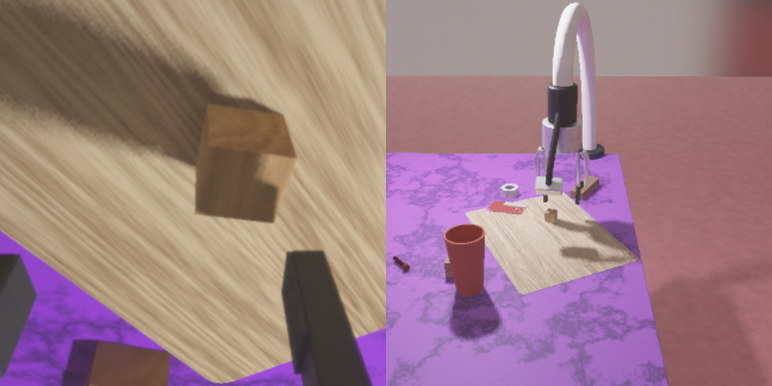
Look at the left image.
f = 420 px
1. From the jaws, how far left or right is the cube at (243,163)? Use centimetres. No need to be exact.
2 cm right, approximately.
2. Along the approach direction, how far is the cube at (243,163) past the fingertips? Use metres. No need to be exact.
It's 0.02 m.
